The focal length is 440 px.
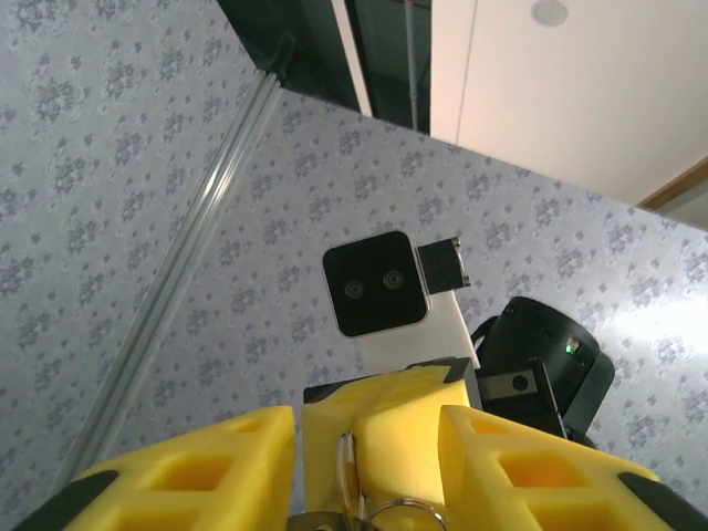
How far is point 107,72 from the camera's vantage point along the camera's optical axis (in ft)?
1.65

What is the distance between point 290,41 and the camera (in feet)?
11.53

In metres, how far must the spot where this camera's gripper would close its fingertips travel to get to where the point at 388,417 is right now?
0.01

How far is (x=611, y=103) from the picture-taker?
2.13 m

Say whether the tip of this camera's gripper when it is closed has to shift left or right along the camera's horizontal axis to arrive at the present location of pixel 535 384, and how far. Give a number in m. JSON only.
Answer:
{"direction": "right", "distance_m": 0.069}

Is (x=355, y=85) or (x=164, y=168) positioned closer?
(x=164, y=168)

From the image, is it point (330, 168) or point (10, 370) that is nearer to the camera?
point (10, 370)

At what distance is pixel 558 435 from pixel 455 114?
9.255ft

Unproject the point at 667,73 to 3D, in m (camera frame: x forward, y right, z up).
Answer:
(1.830, 1.315, 0.822)

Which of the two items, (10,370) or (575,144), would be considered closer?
(10,370)

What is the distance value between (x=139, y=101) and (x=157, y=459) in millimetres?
609

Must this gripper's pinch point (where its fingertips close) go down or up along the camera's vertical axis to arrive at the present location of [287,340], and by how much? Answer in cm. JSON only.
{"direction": "down", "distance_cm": 8.7}

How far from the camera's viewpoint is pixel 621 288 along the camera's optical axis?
653 mm

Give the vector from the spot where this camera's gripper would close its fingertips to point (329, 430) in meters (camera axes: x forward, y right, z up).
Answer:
(0.015, -0.009, -0.006)

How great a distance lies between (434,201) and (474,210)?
0.216 ft

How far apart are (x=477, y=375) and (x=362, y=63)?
307.9 cm

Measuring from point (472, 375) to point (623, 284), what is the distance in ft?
2.06

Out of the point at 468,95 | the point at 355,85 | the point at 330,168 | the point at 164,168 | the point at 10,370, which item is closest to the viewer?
the point at 10,370

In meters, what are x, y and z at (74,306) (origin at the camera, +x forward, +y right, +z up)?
(0.592, -0.392, -0.056)

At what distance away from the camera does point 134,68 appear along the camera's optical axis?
0.54 metres

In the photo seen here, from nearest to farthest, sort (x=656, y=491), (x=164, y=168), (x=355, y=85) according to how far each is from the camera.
(x=656, y=491) < (x=164, y=168) < (x=355, y=85)

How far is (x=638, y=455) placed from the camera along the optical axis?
61.4cm

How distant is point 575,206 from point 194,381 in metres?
0.68

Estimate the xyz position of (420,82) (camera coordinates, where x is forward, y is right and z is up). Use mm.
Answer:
(3103, 441, 1318)

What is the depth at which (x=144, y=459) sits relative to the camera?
68mm

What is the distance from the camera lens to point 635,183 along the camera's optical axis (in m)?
2.71

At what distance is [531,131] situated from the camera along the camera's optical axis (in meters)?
2.61
